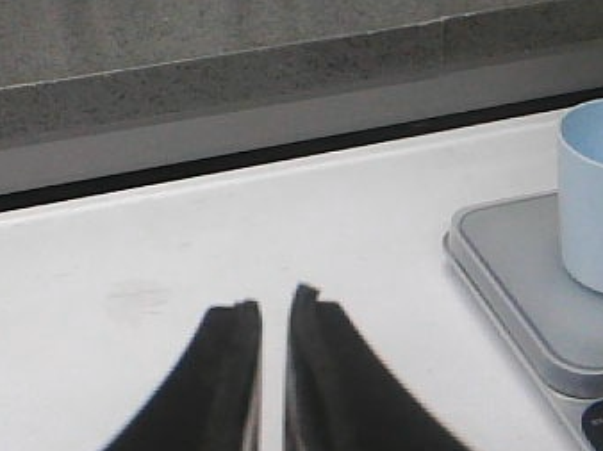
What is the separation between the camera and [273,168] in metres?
0.65

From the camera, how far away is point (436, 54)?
0.65 m

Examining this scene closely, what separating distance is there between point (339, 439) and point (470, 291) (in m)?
0.44

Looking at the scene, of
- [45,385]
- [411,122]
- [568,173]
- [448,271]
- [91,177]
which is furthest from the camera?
[411,122]

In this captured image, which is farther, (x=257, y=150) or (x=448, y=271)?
(x=257, y=150)

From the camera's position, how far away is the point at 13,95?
57.7 cm

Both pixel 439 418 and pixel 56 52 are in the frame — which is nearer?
pixel 439 418

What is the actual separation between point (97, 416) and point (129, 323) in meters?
0.07

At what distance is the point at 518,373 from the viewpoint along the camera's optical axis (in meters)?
0.47

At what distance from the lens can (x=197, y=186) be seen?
0.64 m

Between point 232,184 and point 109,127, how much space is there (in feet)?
0.32

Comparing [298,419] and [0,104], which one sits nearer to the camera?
[298,419]

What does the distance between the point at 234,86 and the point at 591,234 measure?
278 millimetres

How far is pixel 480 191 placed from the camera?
0.62 metres

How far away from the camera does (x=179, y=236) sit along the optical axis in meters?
0.59

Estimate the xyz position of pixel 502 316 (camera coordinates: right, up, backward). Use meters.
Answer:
(0.107, -0.048, -0.476)

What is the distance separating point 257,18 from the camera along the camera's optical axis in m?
0.65

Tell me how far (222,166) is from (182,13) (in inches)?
4.93

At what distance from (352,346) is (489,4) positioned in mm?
592

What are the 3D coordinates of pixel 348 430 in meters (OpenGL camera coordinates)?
(0.004, -0.018, -0.081)

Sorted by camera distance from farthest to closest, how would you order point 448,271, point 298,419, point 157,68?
point 157,68 > point 448,271 > point 298,419

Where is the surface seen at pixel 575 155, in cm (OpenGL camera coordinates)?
(13.0, 3.3, -42.0)

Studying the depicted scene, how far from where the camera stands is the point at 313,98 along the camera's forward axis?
0.64 meters
